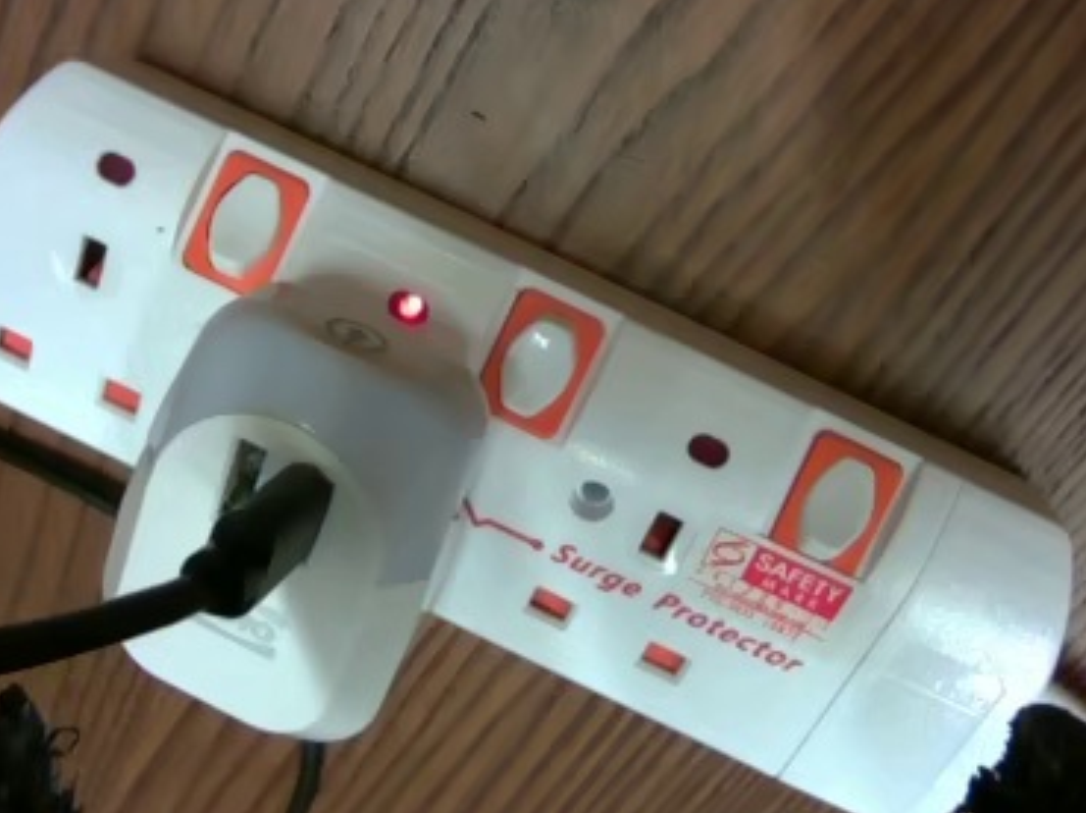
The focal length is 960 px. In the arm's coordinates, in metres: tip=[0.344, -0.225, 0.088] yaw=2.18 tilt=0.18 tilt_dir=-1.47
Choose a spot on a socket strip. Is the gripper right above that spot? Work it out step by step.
Socket strip: pixel (737, 552)
Going straight down, the gripper lands at: (606, 477)
Gap right in the image: about 0.022 m
Gap up in the image: about -0.012 m
Image right, in the arm's axes = (cos(yaw), sin(yaw)) = (cos(2.18), sin(2.18)) = (-0.572, 0.820)
Image up, in the arm's axes = (-sin(yaw), cos(yaw)) = (-0.820, -0.572)
Move = gap right * image right + gap up * image up = 0.022 * (-0.572, 0.820) + (-0.012) * (-0.820, -0.572) = (-0.003, 0.025) m
Goal = tip + move = (0.344, -0.225) + (-0.003, 0.025) = (0.341, -0.200) m
Distance to move = sqrt((-0.003)^2 + 0.025^2) = 0.025 m
Lined up (within 0.02 m)? 0.025 >= 0.02, so no
